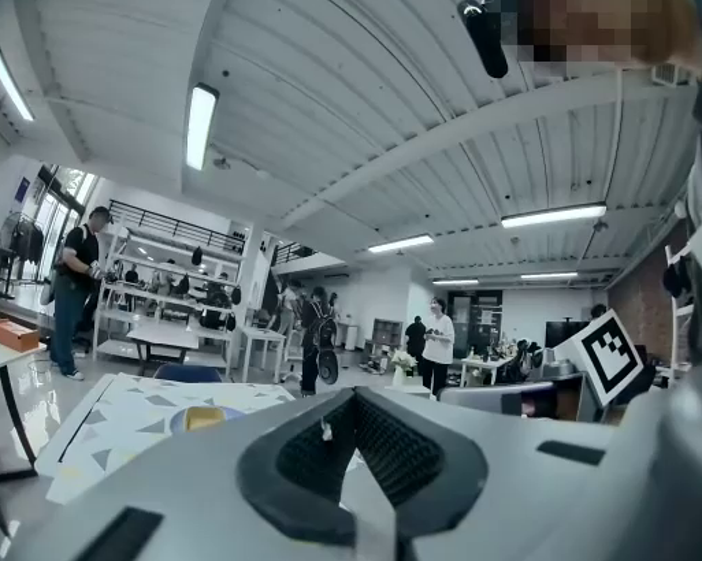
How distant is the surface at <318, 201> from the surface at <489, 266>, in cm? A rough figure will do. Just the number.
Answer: 406
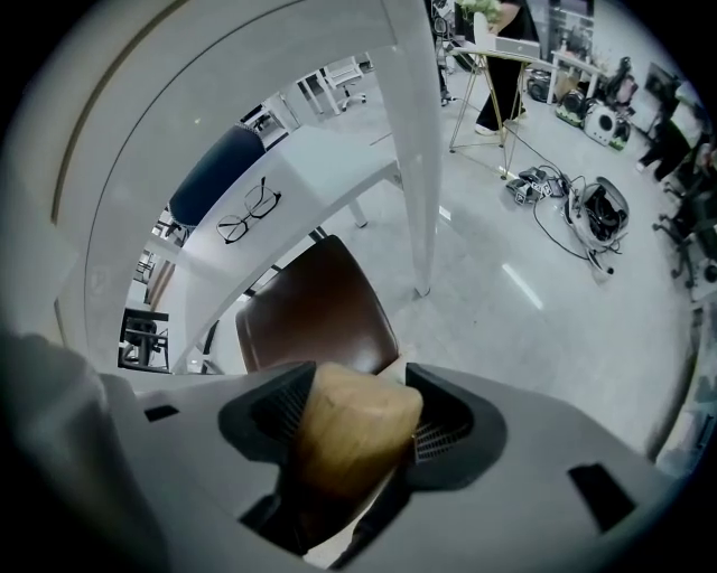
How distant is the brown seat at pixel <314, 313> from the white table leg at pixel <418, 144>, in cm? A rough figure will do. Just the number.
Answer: 34
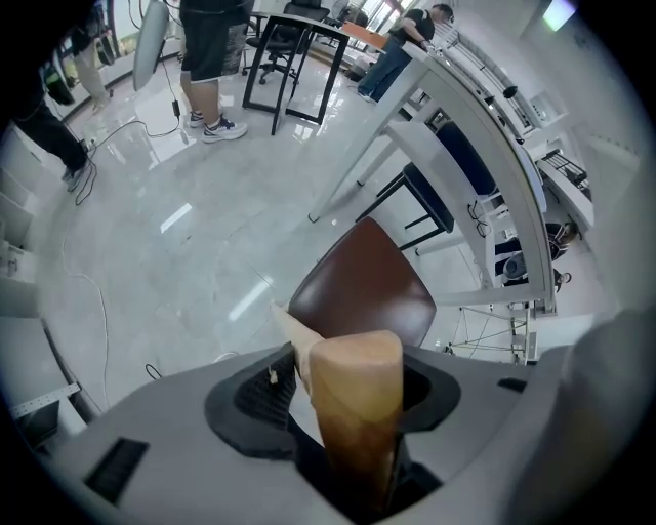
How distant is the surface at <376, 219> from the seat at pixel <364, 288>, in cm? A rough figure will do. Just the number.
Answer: 78
